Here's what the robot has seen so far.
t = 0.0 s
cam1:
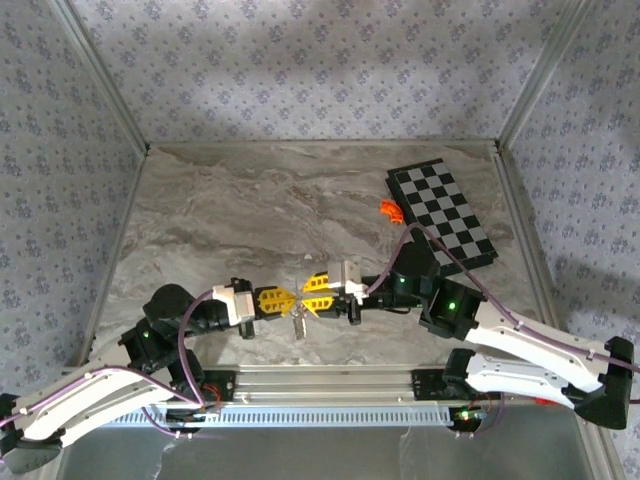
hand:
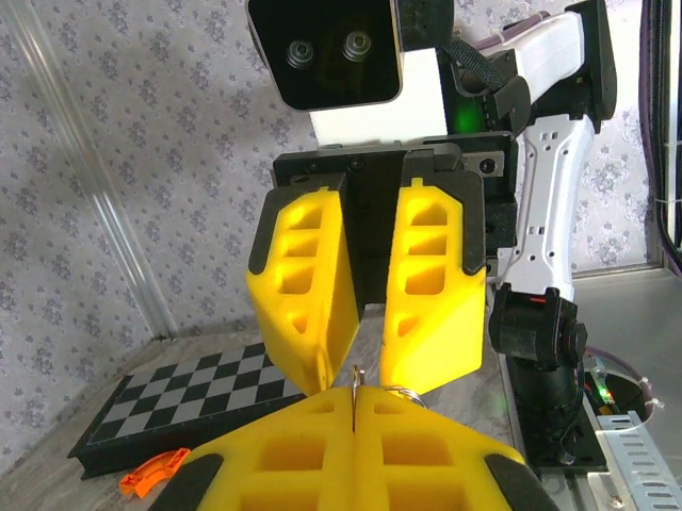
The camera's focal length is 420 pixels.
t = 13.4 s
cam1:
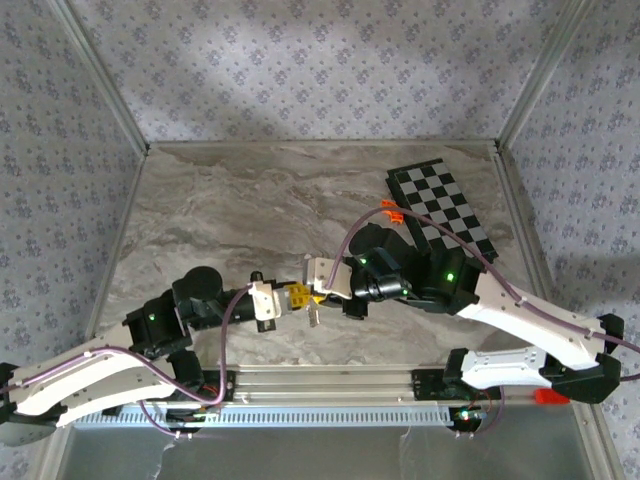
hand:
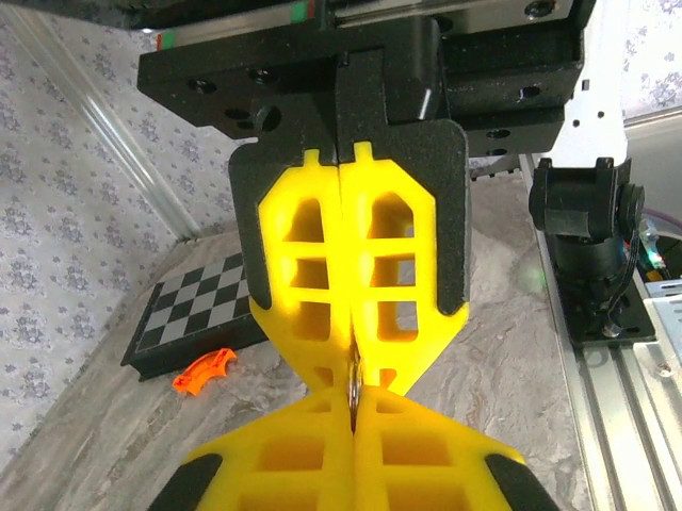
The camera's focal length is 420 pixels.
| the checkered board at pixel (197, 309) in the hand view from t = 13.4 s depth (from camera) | 61.9 centimeters. |
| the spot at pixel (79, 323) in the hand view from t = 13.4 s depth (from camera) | 72.6 centimeters. |
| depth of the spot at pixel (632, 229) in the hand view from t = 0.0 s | 69.4 centimeters. |
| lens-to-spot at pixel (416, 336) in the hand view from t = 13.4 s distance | 9.6 centimeters. |
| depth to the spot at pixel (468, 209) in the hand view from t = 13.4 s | 8.6 centimeters. |
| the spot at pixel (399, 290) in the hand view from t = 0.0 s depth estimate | 11.0 centimeters. |
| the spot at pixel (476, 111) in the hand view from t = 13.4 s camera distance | 11.4 centimeters. |
